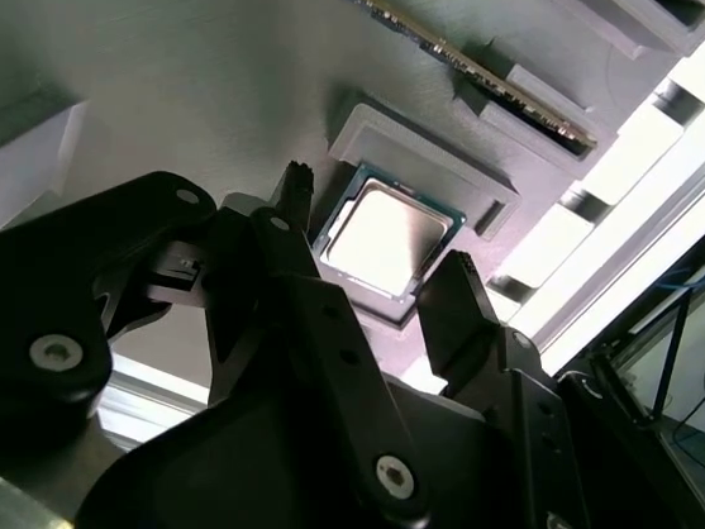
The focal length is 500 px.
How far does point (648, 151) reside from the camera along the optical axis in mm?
164

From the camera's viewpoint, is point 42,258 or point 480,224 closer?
point 42,258

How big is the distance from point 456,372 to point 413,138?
0.213 ft

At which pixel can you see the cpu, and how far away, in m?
(386,234), 0.154 m

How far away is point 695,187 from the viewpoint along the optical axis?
0.562 feet

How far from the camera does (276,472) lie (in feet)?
0.216

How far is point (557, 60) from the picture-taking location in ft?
0.463

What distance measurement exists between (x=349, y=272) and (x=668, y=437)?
167.4cm

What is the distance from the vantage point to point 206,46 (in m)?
0.136

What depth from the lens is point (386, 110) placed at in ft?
0.470

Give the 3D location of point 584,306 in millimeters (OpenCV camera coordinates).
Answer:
(91, 17, 198)

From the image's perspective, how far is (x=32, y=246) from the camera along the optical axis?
77 millimetres

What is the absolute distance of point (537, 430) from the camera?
0.087 meters

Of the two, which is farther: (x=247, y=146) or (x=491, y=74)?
(x=247, y=146)

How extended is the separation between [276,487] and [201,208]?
6.3cm

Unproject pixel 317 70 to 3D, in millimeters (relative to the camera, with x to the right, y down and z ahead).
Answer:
(-10, -55, 141)

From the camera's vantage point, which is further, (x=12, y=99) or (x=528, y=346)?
(x=12, y=99)

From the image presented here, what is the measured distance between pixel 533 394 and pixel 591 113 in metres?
0.094
